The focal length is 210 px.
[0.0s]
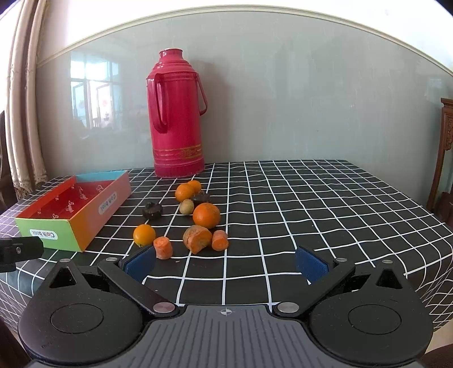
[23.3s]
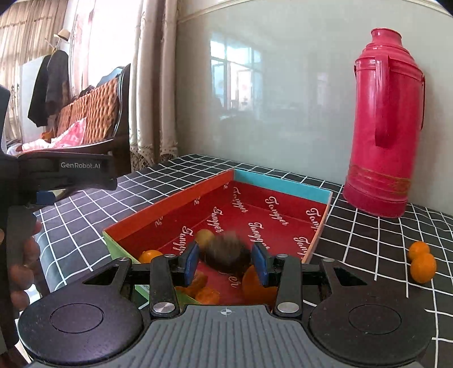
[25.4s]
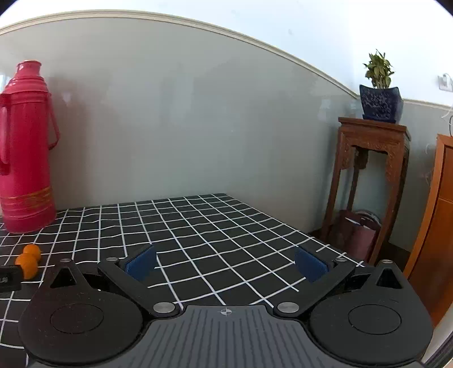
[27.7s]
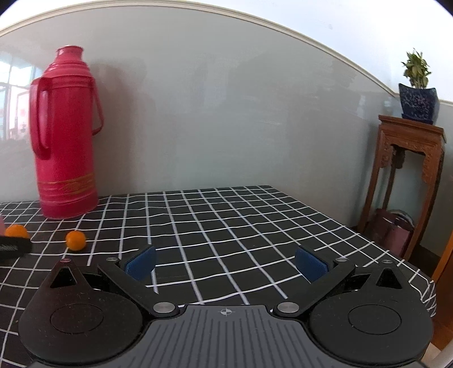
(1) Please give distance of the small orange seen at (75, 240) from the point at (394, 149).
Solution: distance from the small orange seen at (75, 240) to the point at (394, 149) is roughly 125.2 centimeters
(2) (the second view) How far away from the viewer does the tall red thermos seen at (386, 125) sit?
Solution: The tall red thermos seen at (386, 125) appears at a camera distance of 25.0 centimeters.
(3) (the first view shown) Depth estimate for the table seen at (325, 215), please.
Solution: Looking through the camera, the table seen at (325, 215) is about 33.1 centimeters away.
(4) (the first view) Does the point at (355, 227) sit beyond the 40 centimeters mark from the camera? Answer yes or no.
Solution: No
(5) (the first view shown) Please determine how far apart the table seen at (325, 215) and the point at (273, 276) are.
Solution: The table seen at (325, 215) and the point at (273, 276) are 17.2 centimeters apart.
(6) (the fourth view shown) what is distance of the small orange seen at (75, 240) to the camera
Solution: From where the picture was taken, the small orange seen at (75, 240) is about 24.3 centimeters away.
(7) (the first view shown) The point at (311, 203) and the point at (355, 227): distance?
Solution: The vector from the point at (311, 203) to the point at (355, 227) has a length of 10.6 centimeters.
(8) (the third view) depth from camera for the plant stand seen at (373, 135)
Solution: The camera is separated from the plant stand seen at (373, 135) by 66.6 centimeters.
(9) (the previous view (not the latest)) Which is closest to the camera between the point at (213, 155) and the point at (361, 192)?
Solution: For the point at (213, 155) versus the point at (361, 192), closer to the camera is the point at (213, 155).
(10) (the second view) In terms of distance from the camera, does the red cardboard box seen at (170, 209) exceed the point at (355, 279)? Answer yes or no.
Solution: Yes
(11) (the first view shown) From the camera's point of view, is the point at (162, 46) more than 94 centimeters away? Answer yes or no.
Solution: No
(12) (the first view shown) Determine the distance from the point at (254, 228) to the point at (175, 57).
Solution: Taking depth into account, the point at (254, 228) and the point at (175, 57) are 47.5 centimeters apart.
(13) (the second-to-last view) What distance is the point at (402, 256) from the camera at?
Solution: As far as I can tell, the point at (402, 256) is 78.5 centimeters from the camera.
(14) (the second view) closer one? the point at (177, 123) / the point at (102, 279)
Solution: The point at (177, 123) and the point at (102, 279) differ in depth, and the closer of them is the point at (102, 279).
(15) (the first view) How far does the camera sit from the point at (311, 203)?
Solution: The picture puts the point at (311, 203) at a depth of 37.8 centimeters.
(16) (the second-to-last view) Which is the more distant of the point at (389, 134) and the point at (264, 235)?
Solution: Between the point at (389, 134) and the point at (264, 235), the object deeper in the scene is the point at (389, 134).
